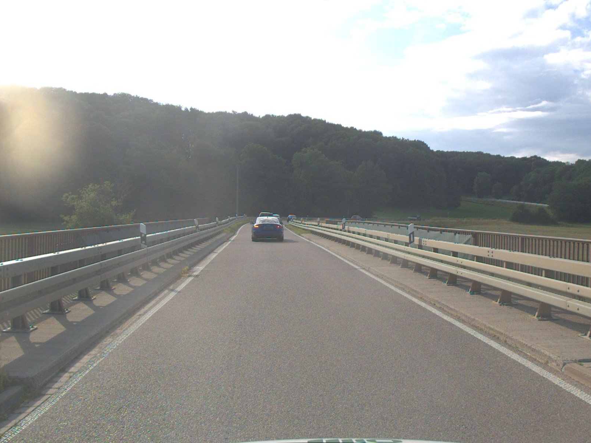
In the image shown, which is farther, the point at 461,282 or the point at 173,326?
the point at 461,282

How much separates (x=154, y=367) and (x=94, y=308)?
10.7 feet

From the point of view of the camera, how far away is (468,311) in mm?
8635

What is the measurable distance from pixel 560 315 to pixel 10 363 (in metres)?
6.42

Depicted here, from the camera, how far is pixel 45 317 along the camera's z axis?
776 cm

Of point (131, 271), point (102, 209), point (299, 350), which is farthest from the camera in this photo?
point (102, 209)

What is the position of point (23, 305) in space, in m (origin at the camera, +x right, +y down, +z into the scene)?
(-2.97, 0.88, 6.69)

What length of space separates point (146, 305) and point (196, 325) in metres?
2.10

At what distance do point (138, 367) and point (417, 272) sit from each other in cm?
851

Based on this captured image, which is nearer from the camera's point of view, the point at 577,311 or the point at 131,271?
the point at 577,311

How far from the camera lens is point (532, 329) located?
682 cm

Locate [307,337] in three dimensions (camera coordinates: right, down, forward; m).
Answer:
(0.15, 1.33, 7.12)

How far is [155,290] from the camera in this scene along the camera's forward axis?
11.3 meters

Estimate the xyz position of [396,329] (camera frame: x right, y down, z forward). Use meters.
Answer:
(1.27, 1.30, 7.45)

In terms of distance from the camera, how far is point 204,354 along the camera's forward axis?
636 centimetres

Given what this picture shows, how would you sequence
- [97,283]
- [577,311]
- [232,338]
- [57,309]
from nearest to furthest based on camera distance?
[232,338]
[577,311]
[57,309]
[97,283]

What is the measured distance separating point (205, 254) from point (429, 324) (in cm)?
1412

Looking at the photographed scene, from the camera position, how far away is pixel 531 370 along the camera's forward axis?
5500mm

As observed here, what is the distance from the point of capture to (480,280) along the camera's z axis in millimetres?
10666

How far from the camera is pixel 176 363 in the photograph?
19.7ft

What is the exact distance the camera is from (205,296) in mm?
10463

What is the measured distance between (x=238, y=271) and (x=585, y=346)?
10.00m

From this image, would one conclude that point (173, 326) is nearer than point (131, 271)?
Yes
